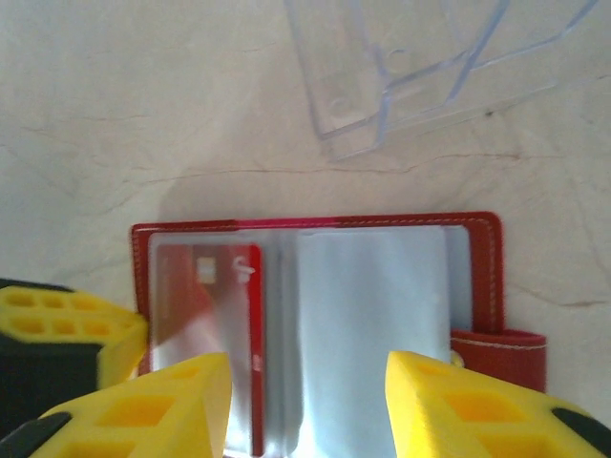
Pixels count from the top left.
Query: pixel (169, 329) further from lens than pixel (439, 141)
Result: Yes
Query: pixel (342, 190) further from lens than pixel (114, 284)
Result: No
Query: pixel (417, 97) further from lens than pixel (151, 339)
Result: No
Query: how far away is pixel (506, 281) from the camera in this shot
Use m.
Result: 0.131 meters
Query: If you measured straight from pixel (342, 190) to pixel (439, 141) with a ruler, what would you get? Use m.
Result: 0.041 meters
